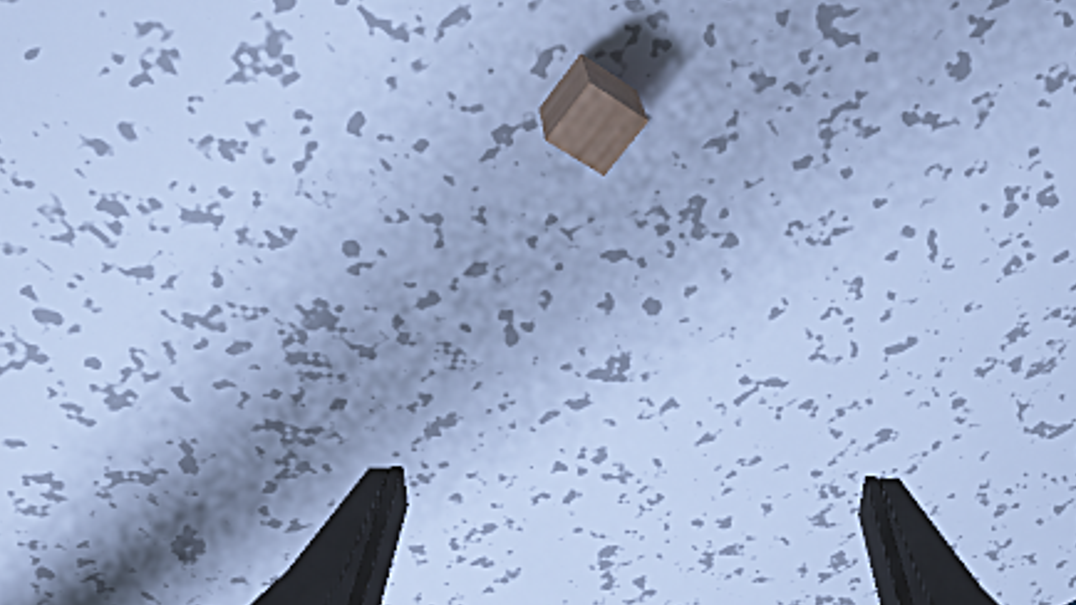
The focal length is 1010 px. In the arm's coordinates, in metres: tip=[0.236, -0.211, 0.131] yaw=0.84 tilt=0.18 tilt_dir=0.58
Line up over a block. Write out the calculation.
Block: pixel (591, 115)
Going straight down, the gripper lands at: (542, 81)
Offset right in the picture: about 0.010 m
Offset up in the picture: about -0.002 m
Picture right, in the arm's axes = (cos(yaw), sin(yaw)) = (cos(0.84), sin(0.84)) = (0.667, 0.745)
Picture up, in the arm's axes = (-sin(yaw), cos(yaw)) = (-0.745, 0.667)
Move = offset right * picture right + offset up * picture up = 0.010 * (0.667, 0.745) + (-0.002) * (-0.745, 0.667) = (0.008, 0.006) m
Goal = tip + move = (0.236, -0.211) + (0.008, 0.006) = (0.244, -0.205) m
Length of the move = sqrt(0.008^2 + 0.006^2) = 0.010 m
Lined up before moving (within 0.02 m)? 0.010 < 0.02, so yes
